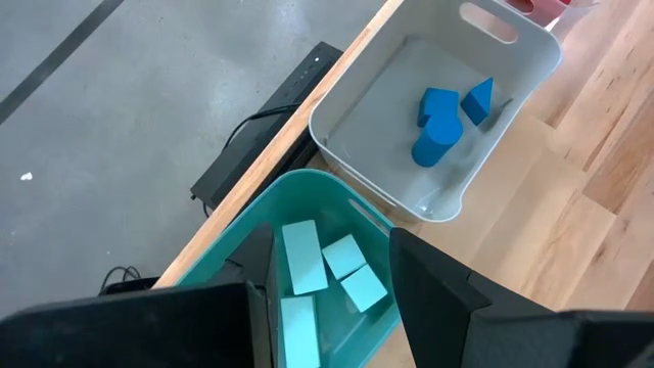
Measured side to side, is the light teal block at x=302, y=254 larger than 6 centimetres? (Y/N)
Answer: N
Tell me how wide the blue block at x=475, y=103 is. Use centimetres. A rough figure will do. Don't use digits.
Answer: three centimetres
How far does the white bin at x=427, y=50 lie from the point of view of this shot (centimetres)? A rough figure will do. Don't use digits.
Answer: thirty-five centimetres
